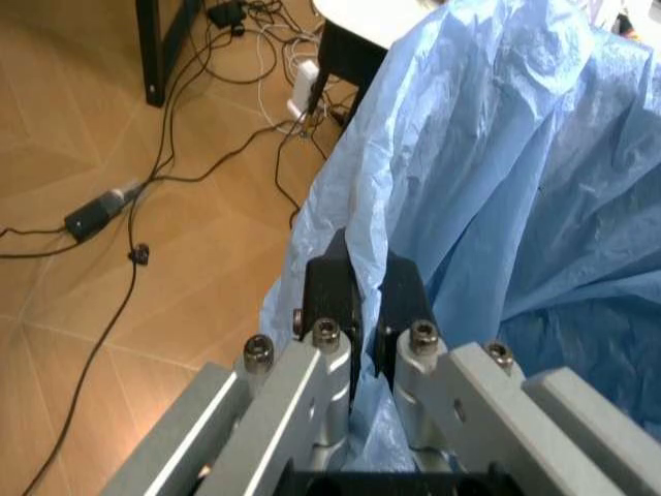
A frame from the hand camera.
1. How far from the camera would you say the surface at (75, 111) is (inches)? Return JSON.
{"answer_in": 41.7}
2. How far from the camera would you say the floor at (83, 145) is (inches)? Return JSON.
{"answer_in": 40.1}
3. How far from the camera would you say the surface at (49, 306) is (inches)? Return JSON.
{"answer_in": 31.7}
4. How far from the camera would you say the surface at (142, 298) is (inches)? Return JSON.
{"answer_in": 34.6}
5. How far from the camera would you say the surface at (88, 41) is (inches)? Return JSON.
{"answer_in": 47.1}
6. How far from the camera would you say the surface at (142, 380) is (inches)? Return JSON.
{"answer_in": 31.5}
